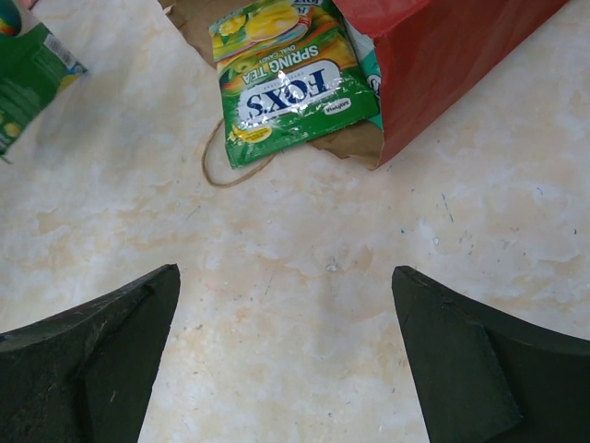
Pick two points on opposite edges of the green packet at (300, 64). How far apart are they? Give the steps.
Physical size ≈ 12.2 cm
Opposite edges: (221, 94), (349, 46)
Size in the image = √((349 - 221)² + (94 - 46)²) = 137 px
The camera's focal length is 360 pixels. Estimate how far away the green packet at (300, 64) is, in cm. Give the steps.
Depth = focal length · physical size / size in the image = 360 · 12.2 / 137 = 32.1 cm
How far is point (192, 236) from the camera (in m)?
0.341
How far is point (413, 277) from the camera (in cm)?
13.0
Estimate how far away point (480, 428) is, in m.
0.084
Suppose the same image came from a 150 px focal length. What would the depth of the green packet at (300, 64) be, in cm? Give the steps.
Depth = focal length · physical size / size in the image = 150 · 12.2 / 137 = 13.4 cm
